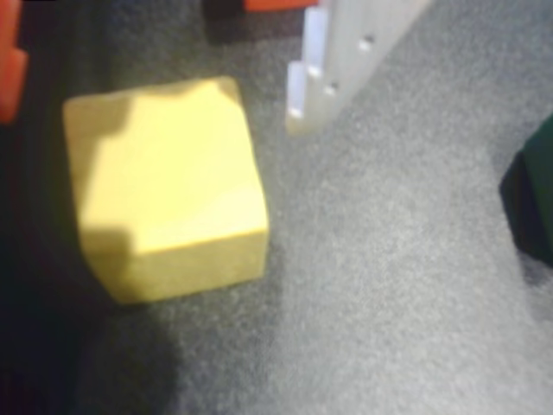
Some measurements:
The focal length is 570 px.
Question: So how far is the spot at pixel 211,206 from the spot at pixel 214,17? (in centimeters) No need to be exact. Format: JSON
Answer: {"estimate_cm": 7}

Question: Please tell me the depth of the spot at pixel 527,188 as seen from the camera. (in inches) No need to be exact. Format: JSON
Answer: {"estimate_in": 5}

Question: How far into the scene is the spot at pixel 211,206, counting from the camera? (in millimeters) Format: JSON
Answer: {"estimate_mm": 92}

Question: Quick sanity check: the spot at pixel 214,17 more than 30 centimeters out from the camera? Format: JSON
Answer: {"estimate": false}

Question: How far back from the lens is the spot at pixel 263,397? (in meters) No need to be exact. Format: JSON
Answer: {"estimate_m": 0.11}

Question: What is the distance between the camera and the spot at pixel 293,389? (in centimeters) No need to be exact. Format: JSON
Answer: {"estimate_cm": 12}

